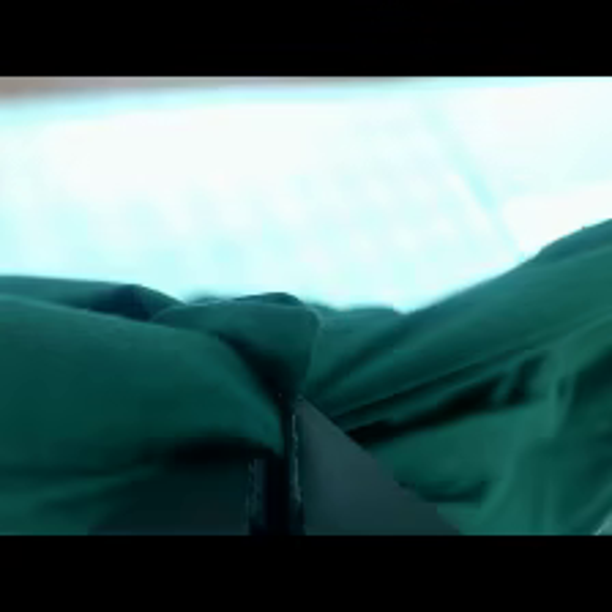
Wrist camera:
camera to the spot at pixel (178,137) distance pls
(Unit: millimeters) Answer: It's roughly 772 millimeters from the lens.
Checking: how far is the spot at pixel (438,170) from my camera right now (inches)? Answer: Somewhere near 35.2 inches.
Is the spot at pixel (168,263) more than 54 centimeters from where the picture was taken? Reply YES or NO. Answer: YES.
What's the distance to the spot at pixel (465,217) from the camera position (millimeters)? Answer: Maybe 880 millimeters.
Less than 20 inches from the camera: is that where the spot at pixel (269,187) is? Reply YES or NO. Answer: NO.
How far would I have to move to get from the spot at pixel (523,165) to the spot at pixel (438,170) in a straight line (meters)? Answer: I get 0.141 meters.
